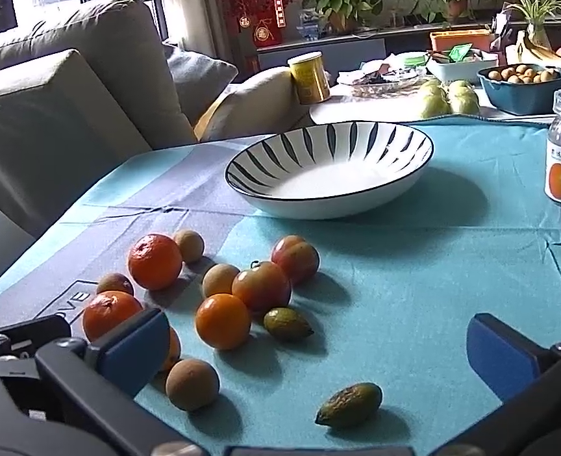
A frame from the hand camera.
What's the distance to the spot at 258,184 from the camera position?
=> 15.6 inches
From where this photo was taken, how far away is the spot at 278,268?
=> 10.4 inches
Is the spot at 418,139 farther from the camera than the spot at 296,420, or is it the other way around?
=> the spot at 418,139
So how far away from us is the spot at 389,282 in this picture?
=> 10.7 inches
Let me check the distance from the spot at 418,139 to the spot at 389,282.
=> 5.7 inches
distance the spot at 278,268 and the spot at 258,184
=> 5.8 inches
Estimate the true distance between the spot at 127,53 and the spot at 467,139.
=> 18.3 inches
